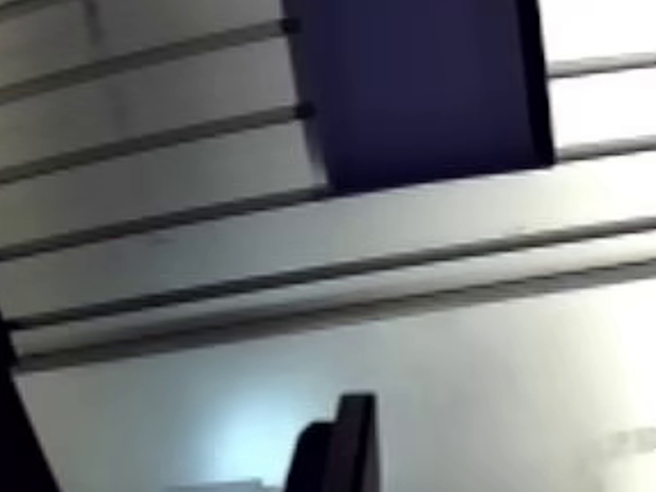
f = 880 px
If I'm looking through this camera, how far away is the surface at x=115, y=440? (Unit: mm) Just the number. 580
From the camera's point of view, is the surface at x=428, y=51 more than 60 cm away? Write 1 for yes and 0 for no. 0
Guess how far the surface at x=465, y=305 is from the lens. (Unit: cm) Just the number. 52
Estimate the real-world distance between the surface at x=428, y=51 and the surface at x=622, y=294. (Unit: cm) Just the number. 19
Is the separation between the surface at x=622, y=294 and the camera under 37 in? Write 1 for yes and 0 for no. 1
